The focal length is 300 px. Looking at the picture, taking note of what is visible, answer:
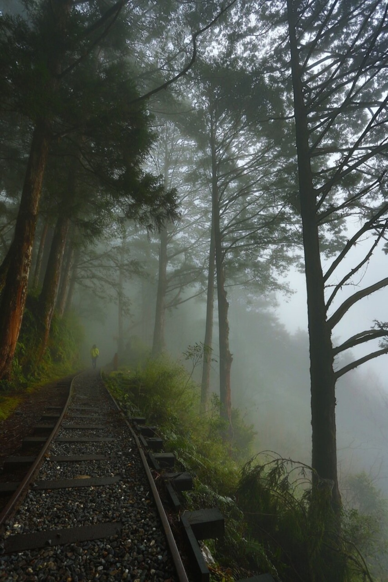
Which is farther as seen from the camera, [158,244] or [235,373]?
[235,373]

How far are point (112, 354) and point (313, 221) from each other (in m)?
39.5

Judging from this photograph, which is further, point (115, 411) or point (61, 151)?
point (61, 151)

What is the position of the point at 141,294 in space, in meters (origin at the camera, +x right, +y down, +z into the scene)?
(-6.32, 0.43, 36.56)

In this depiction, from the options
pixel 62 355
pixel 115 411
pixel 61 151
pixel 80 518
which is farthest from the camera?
pixel 62 355

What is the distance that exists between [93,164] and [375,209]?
289 inches

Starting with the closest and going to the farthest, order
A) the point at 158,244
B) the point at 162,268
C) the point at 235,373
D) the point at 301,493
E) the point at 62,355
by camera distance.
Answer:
1. the point at 301,493
2. the point at 62,355
3. the point at 162,268
4. the point at 158,244
5. the point at 235,373

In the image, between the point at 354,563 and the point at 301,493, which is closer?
the point at 354,563

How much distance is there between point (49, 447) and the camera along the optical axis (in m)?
4.19

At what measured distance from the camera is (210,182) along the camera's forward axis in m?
13.9

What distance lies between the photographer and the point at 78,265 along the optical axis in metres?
20.2

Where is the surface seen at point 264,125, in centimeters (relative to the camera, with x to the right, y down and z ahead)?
(244, -571, 1045)

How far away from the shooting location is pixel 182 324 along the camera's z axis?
39750 mm

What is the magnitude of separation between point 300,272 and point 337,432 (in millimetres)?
29988

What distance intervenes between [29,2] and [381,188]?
10.2m

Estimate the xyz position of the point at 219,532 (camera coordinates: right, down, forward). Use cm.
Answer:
(24, 228, 285)

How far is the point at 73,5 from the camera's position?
902 cm

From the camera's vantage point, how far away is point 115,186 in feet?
25.1

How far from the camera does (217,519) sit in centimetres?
283

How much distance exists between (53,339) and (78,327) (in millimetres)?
8431

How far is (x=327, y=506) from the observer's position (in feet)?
13.8

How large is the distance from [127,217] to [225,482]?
22.3 feet

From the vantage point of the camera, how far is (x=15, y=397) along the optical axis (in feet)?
23.4
